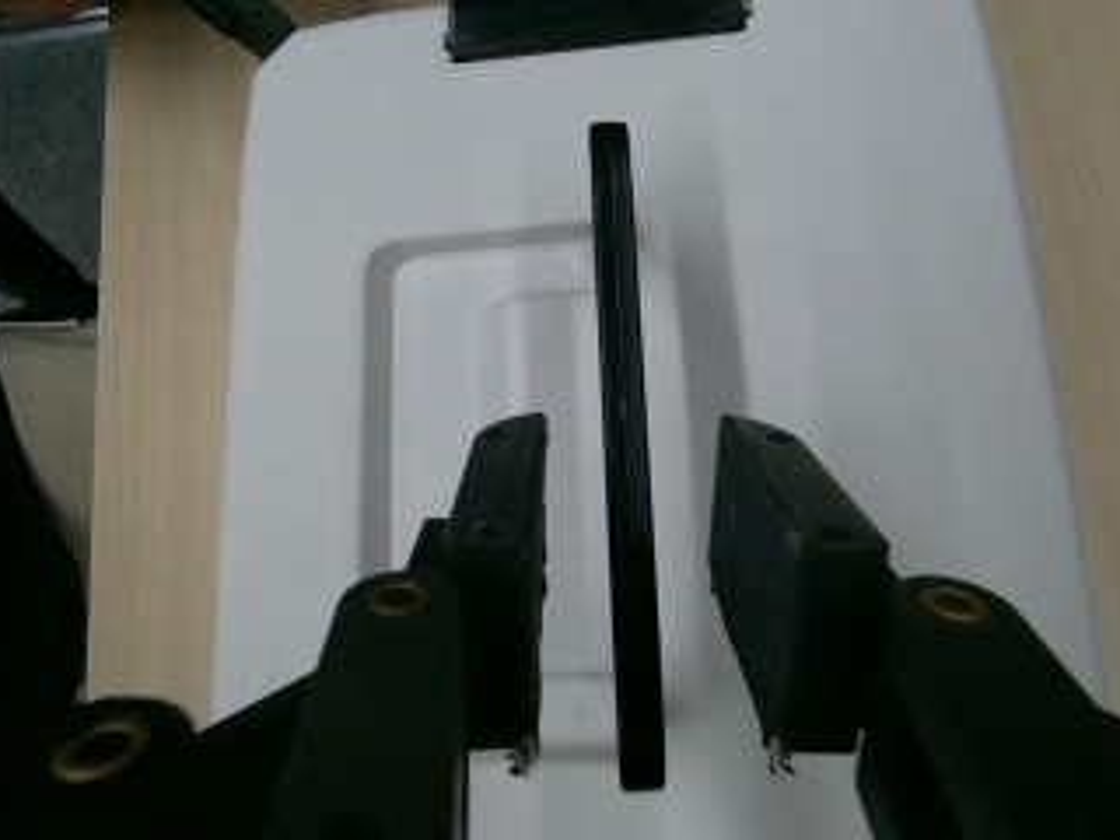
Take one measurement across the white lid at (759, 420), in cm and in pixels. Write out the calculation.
Actual size ≈ 17.0 cm
Opposite edges: (229, 420), (1058, 420)
Size in the image = 1058 - 229 = 829 px
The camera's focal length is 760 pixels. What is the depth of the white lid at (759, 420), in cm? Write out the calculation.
Distance = focal length · actual size / size in the image = 760 · 17.0 / 829 = 15.6 cm
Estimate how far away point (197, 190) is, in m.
0.349
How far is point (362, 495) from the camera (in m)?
0.162
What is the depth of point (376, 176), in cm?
17.6
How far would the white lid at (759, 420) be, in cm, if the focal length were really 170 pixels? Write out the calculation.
Distance = focal length · actual size / size in the image = 170 · 17.0 / 829 = 3.5 cm
